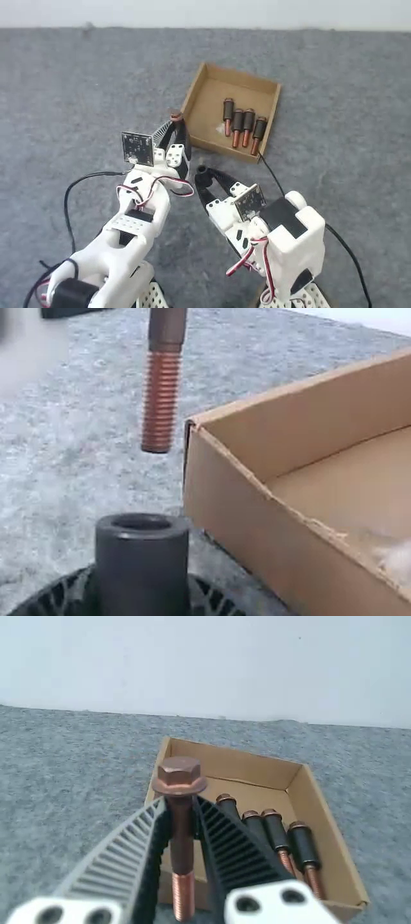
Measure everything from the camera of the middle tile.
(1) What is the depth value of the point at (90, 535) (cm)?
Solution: 22.9 cm
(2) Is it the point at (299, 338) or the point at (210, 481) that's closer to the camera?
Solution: The point at (210, 481)
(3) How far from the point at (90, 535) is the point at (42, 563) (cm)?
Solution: 2.4 cm
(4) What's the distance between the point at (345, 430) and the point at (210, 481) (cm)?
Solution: 10.1 cm
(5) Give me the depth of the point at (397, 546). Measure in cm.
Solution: 23.2 cm
